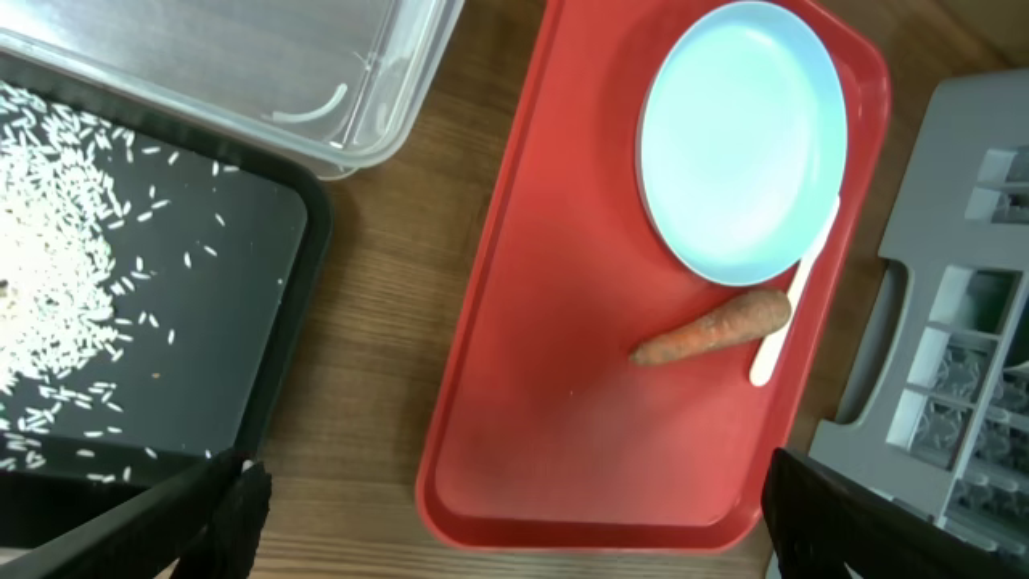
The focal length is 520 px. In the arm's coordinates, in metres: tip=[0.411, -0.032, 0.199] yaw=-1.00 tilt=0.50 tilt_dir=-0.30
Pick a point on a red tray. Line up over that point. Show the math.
Red tray: at (595, 452)
Going straight down, the gripper lands at: (367, 301)
Error right in the image ≈ 0.150 m
Error up in the image ≈ -0.115 m
Image right, in the arm's axes = (cos(yaw), sin(yaw)) = (cos(-1.00), sin(-1.00)) = (0.540, -0.841)
Image up, in the arm's axes = (-sin(yaw), cos(yaw)) = (0.841, 0.540)
Move = error right · image right + error up · image up = 0.150 · (0.540, -0.841) + (-0.115) · (0.841, 0.540) = (-0.016, -0.188) m
New position = tip + move = (0.411, -0.032) + (-0.016, -0.188) = (0.395, -0.220) m
Length of the move = √((-0.016)² + (-0.188)²) = 0.189 m
Lined up to begin with (within 0.02 m)? 0.189 ≥ 0.02, so no
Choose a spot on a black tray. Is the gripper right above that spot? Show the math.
Black tray: at (201, 385)
Going straight down, the gripper lands at: (367, 301)
Error right in the image ≈ -0.081 m
Error up in the image ≈ -0.038 m
Image right, in the arm's axes = (cos(yaw), sin(yaw)) = (cos(-1.00), sin(-1.00)) = (0.540, -0.841)
Image up, in the arm's axes = (-sin(yaw), cos(yaw)) = (0.841, 0.540)
Move = error right · image right + error up · image up = -0.081 · (0.540, -0.841) + (-0.038) · (0.841, 0.540) = (-0.076, 0.048) m
New position = tip + move = (0.411, -0.032) + (-0.076, 0.048) = (0.335, 0.016) m
Length of the move = √((-0.076)² + 0.048²) = 0.090 m
Lined up (within 0.02 m)? 0.090 ≥ 0.02, so no
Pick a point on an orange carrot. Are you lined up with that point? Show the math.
Orange carrot: at (748, 319)
Going straight down, the gripper lands at: (367, 301)
Error right in the image ≈ 0.249 m
Error up in the image ≈ -0.022 m
Image right, in the arm's axes = (cos(yaw), sin(yaw)) = (cos(-1.00), sin(-1.00)) = (0.540, -0.841)
Image up, in the arm's axes = (-sin(yaw), cos(yaw)) = (0.841, 0.540)
Move = error right · image right + error up · image up = 0.249 · (0.540, -0.841) + (-0.022) · (0.841, 0.540) = (0.116, -0.221) m
New position = tip + move = (0.411, -0.032) + (0.116, -0.221) = (0.527, -0.253) m
Length of the move = √(0.116² + (-0.221)²) = 0.250 m
Lined up (within 0.02 m)? 0.250 ≥ 0.02, so no
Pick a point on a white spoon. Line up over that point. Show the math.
White spoon: at (766, 359)
Going straight down, the gripper lands at: (367, 301)
Error right in the image ≈ 0.296 m
Error up in the image ≈ -0.061 m
Image right, in the arm's axes = (cos(yaw), sin(yaw)) = (cos(-1.00), sin(-1.00)) = (0.540, -0.841)
Image up, in the arm's axes = (-sin(yaw), cos(yaw)) = (0.841, 0.540)
Move = error right · image right + error up · image up = 0.296 · (0.540, -0.841) + (-0.061) · (0.841, 0.540) = (0.109, -0.282) m
New position = tip + move = (0.411, -0.032) + (0.109, -0.282) = (0.520, -0.314) m
Length of the move = √(0.109² + (-0.282)²) = 0.302 m
Lined up to begin with (within 0.02 m)? 0.302 ≥ 0.02, so no
